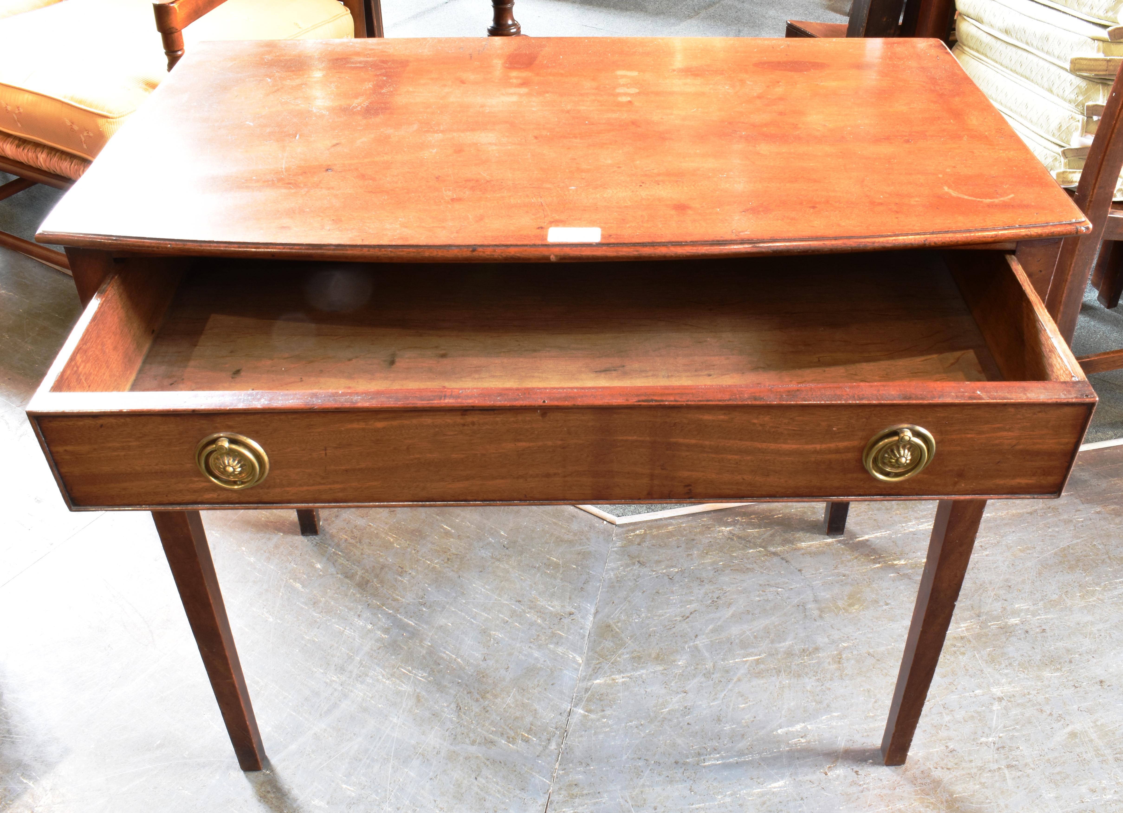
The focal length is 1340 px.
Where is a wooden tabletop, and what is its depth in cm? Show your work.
Position in the image: (565, 155)
Opposite edges: (93, 163), (1029, 155)
Size in pixels = √((1029 - 93)² + (163 - 155)²) = 936 px
Actual size ≈ 79.0 cm
Distance from the camera = focal length × actual size / size in pixels = 1340 × 79.0 / 936 = 113.1 cm
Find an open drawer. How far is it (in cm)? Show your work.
Position in the image: (563, 385)
Opposite edges: (44, 385), (1082, 377)
Size in pixels = √((1082 - 44)² + (385 - 377)²) = 1038 px
Actual size ≈ 78.9 cm
Distance from the camera = focal length × actual size / size in pixels = 1340 × 78.9 / 1038 = 101.9 cm
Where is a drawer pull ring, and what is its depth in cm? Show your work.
Position in the image: (231, 460)
Opposite edges: (195, 449), (268, 471)
Size in pixels = √((268 - 195)² + (471 - 449)²) = 76 px
Actual size ≈ 5.6 cm
Distance from the camera = focal length × actual size / size in pixels = 1340 × 5.6 / 76 = 98.7 cm
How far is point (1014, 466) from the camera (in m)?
0.980
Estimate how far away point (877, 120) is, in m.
1.182
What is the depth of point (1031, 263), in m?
1.051
